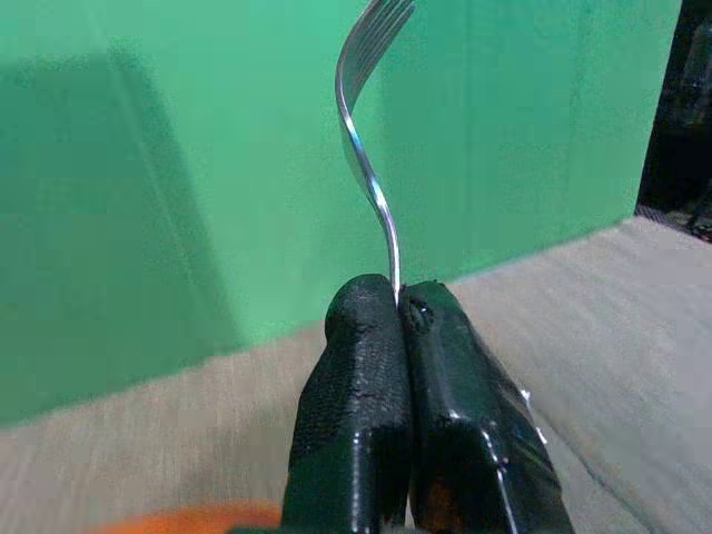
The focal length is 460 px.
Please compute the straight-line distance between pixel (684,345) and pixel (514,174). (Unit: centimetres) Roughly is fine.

16 centimetres

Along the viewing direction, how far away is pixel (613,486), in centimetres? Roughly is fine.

22 centimetres

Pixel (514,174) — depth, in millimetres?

310 millimetres

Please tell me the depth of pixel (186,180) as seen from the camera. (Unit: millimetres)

237 millimetres

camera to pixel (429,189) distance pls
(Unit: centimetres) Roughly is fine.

29 centimetres

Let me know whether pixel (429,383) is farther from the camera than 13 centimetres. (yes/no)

no

